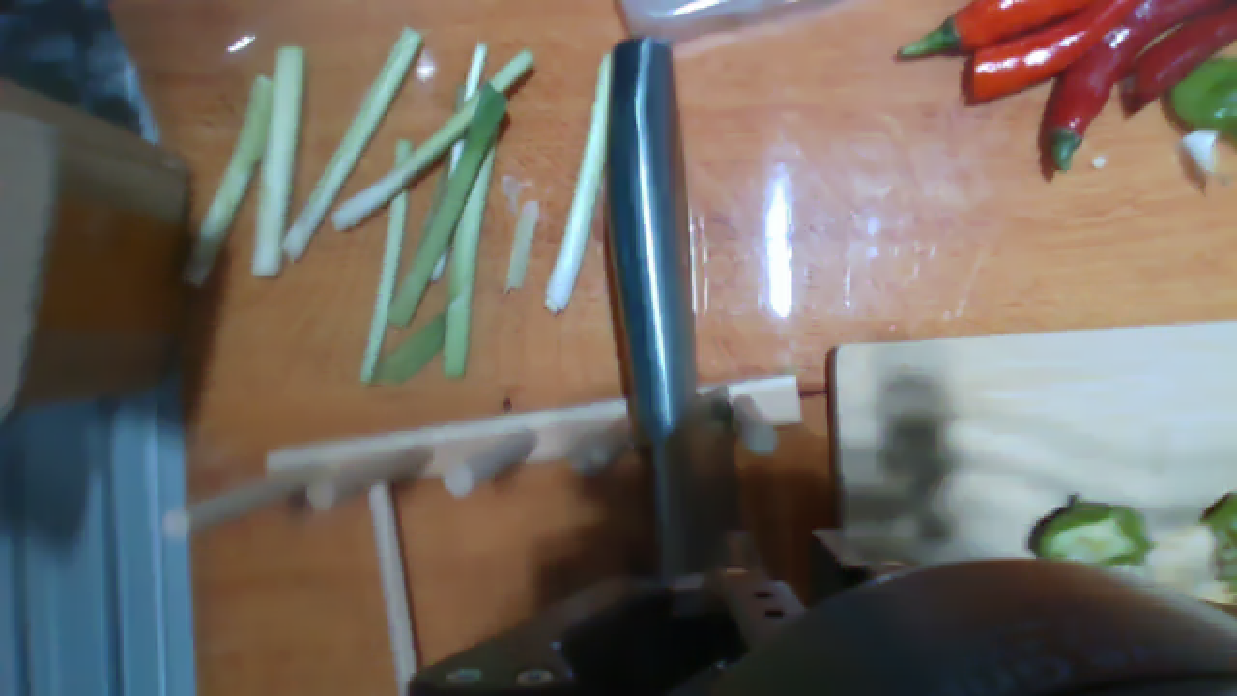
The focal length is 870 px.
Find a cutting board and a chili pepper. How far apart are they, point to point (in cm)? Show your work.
Cutting board: pixel (994, 424), depth ≈ 38.7 cm
Chili pepper: pixel (1015, 64), depth ≈ 38.4 cm
Gap in the image plane ≈ 15.8 cm
Depth gap = 38.7 - 38.4 = 0.3 cm
Total distance = √(gap in the image plane² + depth gap²) = √(15.8² + 0.3²) = 15.8 cm
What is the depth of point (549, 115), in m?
0.419
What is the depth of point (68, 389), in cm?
36.8
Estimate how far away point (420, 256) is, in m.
0.422
